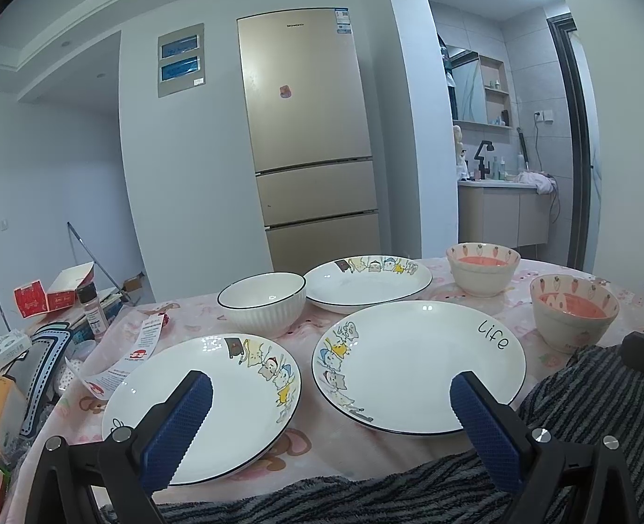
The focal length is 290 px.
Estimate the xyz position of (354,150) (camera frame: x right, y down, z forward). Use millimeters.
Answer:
(142, -501, 1216)

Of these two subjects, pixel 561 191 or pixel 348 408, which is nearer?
pixel 348 408

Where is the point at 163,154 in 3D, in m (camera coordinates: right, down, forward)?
(-1.003, -0.701, 1.538)

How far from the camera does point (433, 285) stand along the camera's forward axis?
0.453 metres

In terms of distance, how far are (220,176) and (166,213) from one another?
1.409ft

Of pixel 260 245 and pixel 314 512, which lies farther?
pixel 260 245

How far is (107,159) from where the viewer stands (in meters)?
2.697

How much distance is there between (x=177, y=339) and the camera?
0.376 m

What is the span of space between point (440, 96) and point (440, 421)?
1.546 meters

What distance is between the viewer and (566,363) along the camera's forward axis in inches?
8.17

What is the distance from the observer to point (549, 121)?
142.1 centimetres

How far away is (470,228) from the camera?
152.6cm

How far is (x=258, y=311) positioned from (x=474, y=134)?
6.741 feet

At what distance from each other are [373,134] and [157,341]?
1730mm

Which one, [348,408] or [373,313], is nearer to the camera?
[348,408]

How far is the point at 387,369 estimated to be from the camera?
0.859 feet

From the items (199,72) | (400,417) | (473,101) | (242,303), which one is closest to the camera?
(400,417)

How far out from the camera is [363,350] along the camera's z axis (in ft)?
0.964

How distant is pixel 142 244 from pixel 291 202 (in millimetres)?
1171

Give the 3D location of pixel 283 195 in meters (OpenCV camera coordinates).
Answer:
(-0.168, -0.293, 1.233)

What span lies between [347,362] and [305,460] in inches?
4.57

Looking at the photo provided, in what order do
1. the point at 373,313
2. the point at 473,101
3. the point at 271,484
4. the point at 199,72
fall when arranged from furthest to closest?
the point at 473,101 → the point at 199,72 → the point at 373,313 → the point at 271,484

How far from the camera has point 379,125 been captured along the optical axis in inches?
66.37
